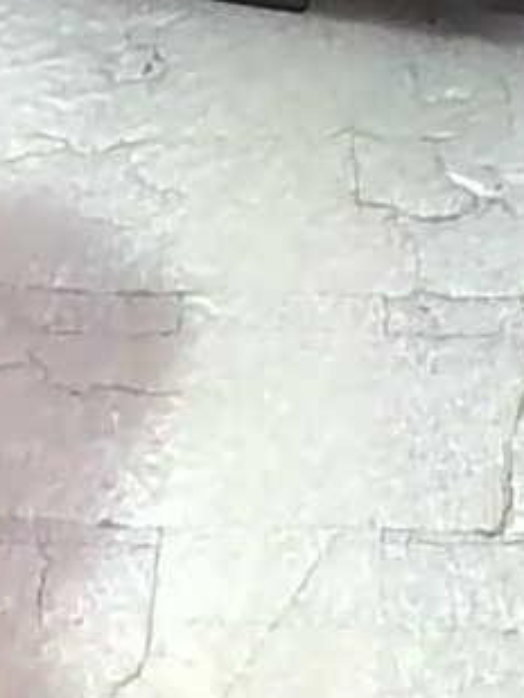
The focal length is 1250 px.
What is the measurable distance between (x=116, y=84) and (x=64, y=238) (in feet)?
0.142

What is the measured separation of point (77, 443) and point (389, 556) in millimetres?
64

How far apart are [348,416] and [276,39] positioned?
97 millimetres

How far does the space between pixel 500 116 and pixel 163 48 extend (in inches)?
3.05

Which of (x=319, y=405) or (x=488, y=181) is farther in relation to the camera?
(x=488, y=181)

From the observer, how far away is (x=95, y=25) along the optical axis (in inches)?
11.54

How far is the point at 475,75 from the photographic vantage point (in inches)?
11.14

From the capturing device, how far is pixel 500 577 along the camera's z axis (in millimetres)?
226

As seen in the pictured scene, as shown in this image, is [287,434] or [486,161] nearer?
[287,434]

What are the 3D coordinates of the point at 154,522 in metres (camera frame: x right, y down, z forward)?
(-0.020, 0.033, 0.235)

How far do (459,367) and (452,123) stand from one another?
0.196ft

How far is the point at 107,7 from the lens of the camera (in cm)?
29.6

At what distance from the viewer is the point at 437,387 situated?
0.805ft

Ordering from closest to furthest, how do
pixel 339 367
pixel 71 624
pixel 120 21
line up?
pixel 71 624, pixel 339 367, pixel 120 21

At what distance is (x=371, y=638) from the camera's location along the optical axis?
22.1 cm

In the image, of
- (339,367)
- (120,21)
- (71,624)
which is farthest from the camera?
(120,21)

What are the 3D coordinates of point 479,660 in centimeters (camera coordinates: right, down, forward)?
(3.9, 5.5, 21.9)

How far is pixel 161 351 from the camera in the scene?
0.253 meters

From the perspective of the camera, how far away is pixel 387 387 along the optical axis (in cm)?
24.5

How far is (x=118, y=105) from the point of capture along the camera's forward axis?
28.3 centimetres

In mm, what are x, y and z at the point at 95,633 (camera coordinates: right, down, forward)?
(-30, 52, 224)

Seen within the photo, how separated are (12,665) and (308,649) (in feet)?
0.173

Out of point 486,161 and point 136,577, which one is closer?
point 136,577
